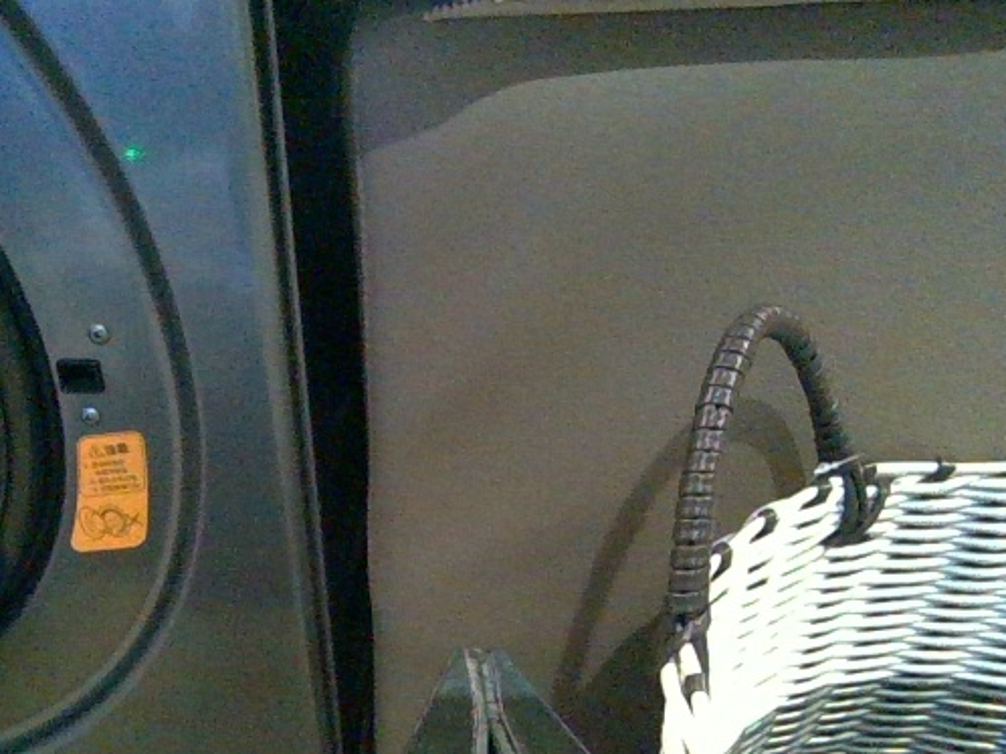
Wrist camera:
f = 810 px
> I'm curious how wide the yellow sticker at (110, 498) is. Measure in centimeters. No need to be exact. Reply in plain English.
For the yellow sticker at (110, 498), the width is 3 centimeters.
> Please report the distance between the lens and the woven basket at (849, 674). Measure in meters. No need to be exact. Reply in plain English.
The depth of the woven basket at (849, 674) is 0.39 meters.
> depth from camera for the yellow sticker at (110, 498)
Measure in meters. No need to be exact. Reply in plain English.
The yellow sticker at (110, 498) appears at a camera distance of 0.37 meters.
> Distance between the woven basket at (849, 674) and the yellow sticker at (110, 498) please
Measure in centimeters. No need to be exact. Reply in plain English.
The straight-line distance between the woven basket at (849, 674) and the yellow sticker at (110, 498) is 37 centimeters.
